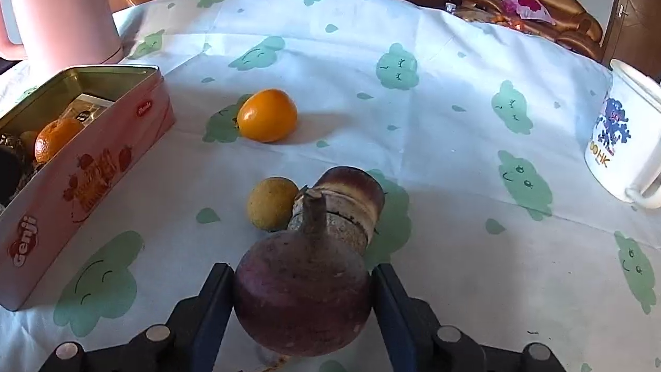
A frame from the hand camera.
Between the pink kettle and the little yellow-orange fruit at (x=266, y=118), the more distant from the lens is the pink kettle.
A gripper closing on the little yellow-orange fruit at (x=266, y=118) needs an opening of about 4.0 centimeters.
